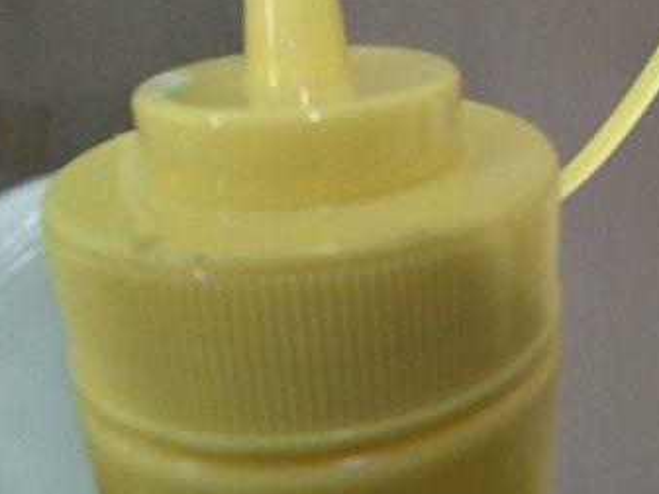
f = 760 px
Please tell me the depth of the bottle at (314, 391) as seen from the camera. 6.9 centimeters
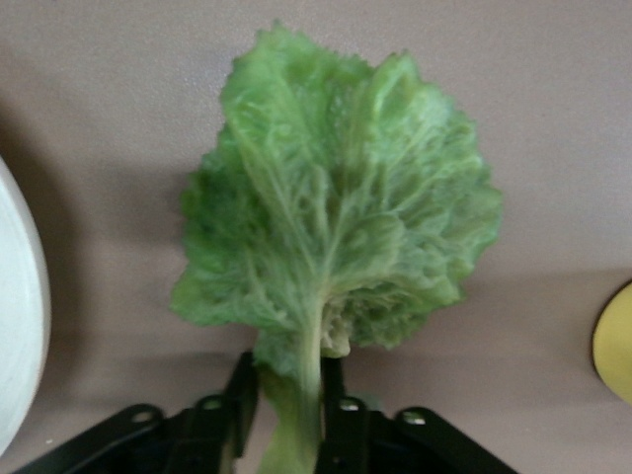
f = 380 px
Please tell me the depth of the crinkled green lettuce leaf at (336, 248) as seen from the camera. 11.8 centimeters
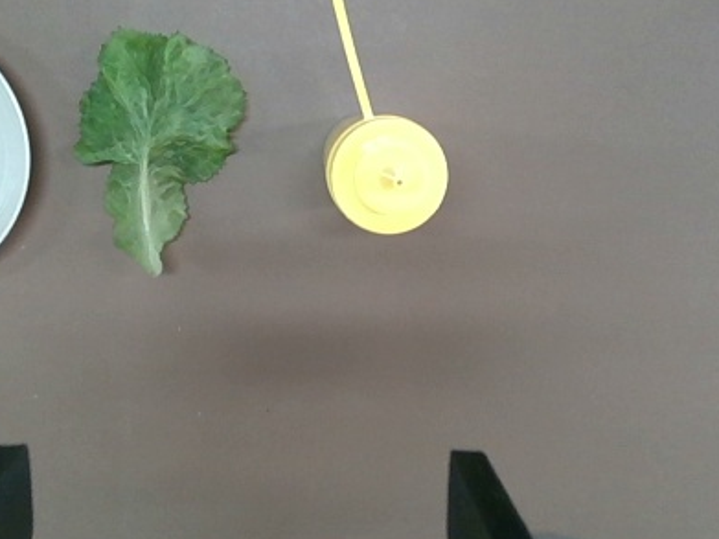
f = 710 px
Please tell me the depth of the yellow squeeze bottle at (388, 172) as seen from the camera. 36.4 centimeters
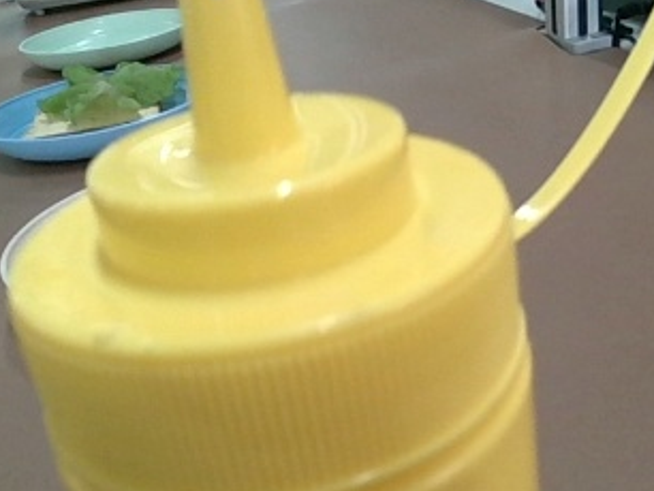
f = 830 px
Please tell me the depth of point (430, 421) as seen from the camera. 9.0 centimeters
